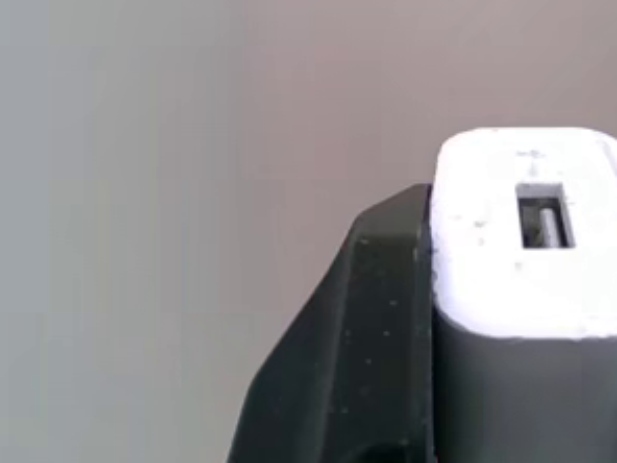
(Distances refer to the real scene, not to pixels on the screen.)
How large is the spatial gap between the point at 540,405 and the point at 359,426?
0.76 inches

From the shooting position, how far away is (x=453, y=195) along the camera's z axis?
0.277ft

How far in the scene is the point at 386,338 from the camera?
0.223 feet

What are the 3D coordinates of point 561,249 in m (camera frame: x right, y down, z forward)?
(0.024, 0.002, 0.075)

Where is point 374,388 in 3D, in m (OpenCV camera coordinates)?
(0.005, 0.012, 0.064)

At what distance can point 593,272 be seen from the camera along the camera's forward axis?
2.83 inches

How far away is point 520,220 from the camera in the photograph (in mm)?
80

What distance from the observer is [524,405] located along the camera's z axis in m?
0.072

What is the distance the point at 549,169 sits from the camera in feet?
0.279

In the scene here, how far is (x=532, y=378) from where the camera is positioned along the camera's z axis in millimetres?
71

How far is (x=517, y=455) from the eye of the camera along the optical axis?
7.6cm

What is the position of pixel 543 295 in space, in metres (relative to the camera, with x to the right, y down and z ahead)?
(0.020, 0.006, 0.071)

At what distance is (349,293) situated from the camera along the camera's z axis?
7.4 cm
